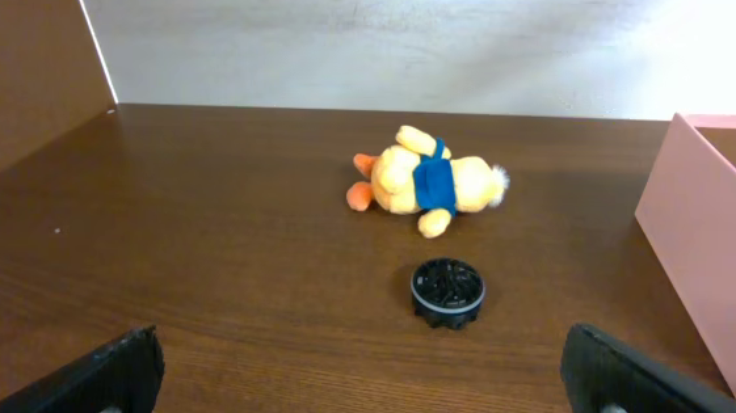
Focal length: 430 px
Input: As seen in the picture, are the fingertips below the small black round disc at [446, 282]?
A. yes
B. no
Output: A
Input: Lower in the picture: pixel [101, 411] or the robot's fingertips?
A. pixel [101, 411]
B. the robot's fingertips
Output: A
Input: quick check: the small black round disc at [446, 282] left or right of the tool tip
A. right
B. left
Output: A
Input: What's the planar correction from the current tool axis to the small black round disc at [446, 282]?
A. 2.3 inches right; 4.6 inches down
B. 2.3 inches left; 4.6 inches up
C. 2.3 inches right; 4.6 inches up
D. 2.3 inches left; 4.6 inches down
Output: A
